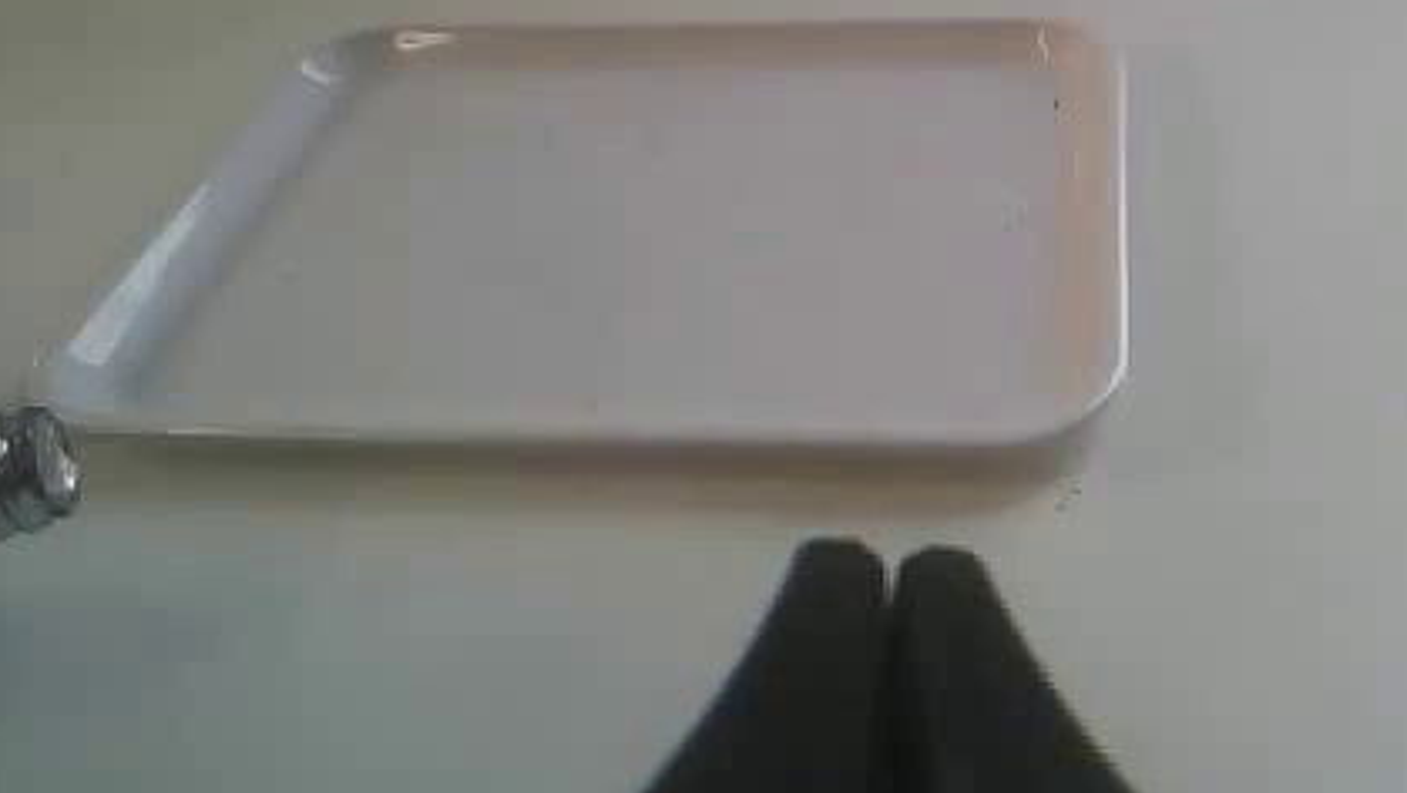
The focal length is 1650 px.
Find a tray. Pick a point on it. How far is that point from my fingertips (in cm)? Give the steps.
Where the fingertips would meet: at (882, 654), depth ≈ 12.0 cm
Tray: at (814, 233), depth ≈ 45.2 cm
Forward = object depth − fingertip depth = 45.2 − 12.0 = 33.2 cm
Right of the fingertips ≈ -2.0 cm
Down from the fingertips ≈ -2.7 cm
Straight-line distance = √(forward² + right² + down²) = √(33.2² + (-2.0)² + (-2.7)²) = 33.4 cm
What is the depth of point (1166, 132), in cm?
47.9
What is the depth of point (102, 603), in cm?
36.7
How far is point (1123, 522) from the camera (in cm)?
35.8
